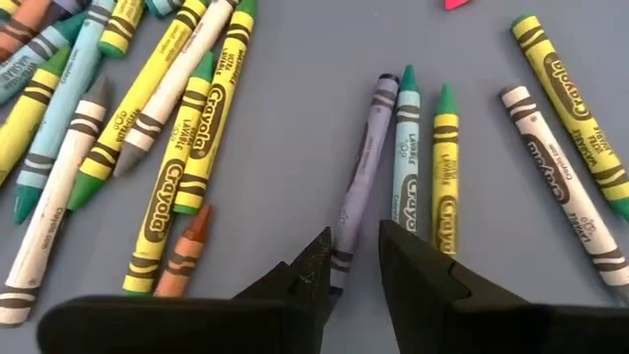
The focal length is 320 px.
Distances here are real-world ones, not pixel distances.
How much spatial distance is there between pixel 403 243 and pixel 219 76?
0.087 m

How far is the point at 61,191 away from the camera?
0.356 ft

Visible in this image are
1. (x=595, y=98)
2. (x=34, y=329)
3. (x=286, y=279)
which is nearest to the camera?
(x=286, y=279)

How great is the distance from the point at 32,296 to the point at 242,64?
10.8 cm

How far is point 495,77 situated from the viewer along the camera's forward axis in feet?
0.419

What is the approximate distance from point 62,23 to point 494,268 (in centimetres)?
18.6

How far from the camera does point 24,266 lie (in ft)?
0.336

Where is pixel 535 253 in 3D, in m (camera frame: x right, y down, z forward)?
(0.079, 0.027, 0.115)

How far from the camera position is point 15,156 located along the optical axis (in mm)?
112

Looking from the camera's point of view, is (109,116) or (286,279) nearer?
(286,279)

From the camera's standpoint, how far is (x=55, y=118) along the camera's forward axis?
112mm

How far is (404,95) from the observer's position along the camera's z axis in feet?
0.387

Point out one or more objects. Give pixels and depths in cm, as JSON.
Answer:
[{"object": "grey-violet crayon", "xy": [363, 177], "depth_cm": 11.7}]

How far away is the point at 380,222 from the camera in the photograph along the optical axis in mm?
104

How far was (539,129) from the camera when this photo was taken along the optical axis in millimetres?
117

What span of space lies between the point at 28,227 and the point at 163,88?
68mm

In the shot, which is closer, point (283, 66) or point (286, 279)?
point (286, 279)

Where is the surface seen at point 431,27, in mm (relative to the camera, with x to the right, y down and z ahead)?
(48, -64, 131)
